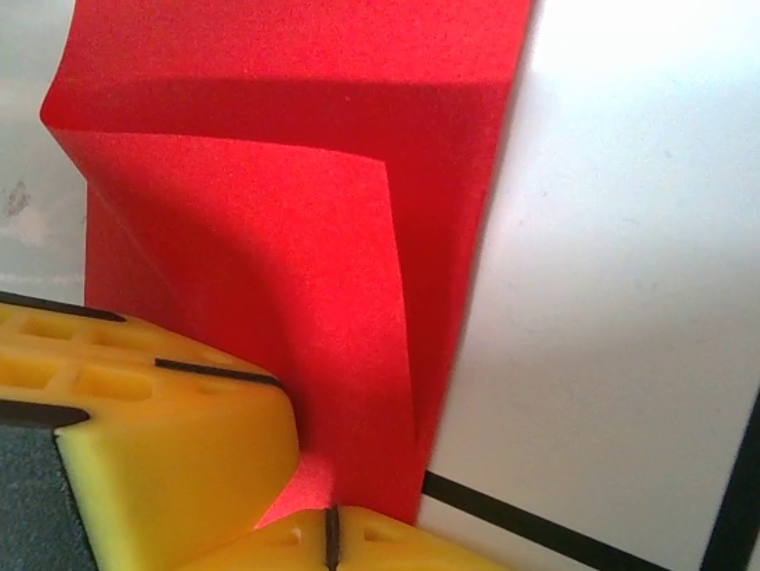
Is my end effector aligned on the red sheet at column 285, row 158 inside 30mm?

no

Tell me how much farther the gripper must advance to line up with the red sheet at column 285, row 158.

Around 0.8in forward.

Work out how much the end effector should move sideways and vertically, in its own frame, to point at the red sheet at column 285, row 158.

Move the gripper 0.3in left and 2.3in up.

